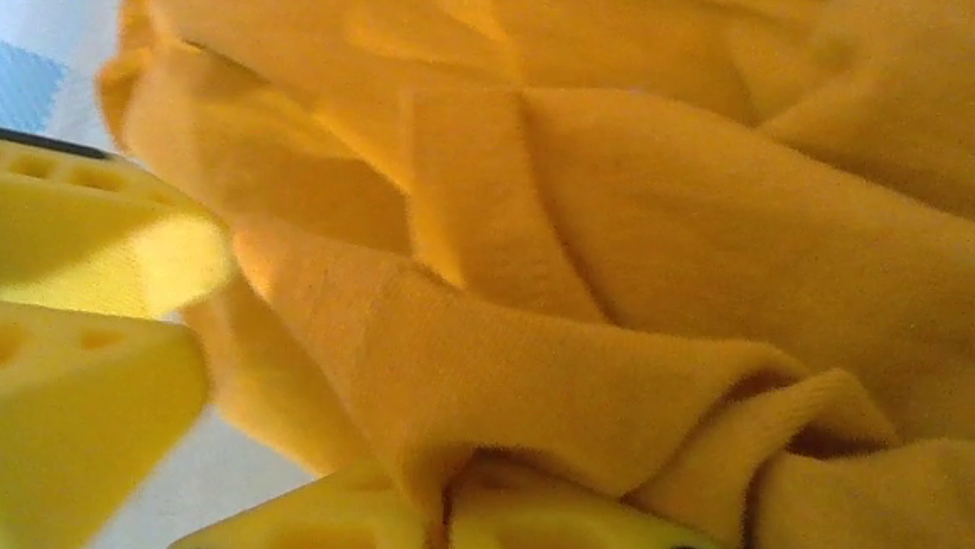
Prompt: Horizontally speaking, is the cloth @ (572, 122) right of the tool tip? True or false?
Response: True.

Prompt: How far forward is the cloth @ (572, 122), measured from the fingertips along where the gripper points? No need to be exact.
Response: About 0.04 meters.

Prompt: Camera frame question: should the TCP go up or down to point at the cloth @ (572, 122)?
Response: Up.

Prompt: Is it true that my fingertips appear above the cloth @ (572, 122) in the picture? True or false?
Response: False.

